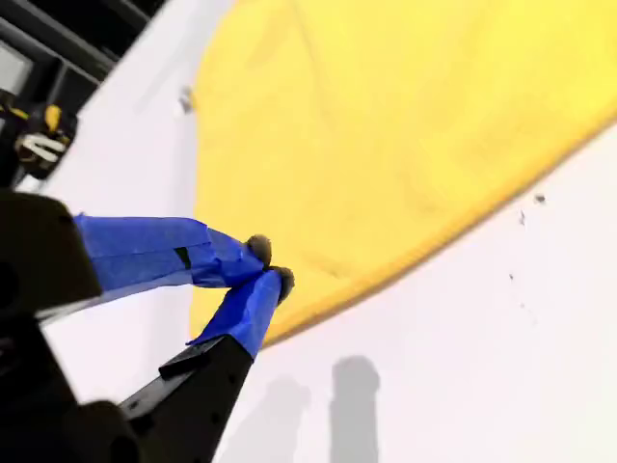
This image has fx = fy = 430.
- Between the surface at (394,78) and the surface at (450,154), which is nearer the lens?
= surface at (450,154)
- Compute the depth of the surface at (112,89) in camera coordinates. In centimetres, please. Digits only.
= 53.8
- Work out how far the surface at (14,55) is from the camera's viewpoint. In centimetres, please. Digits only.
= 98.4
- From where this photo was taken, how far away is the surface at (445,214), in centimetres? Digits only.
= 16.9
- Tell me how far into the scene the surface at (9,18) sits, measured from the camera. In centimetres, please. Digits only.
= 104.2
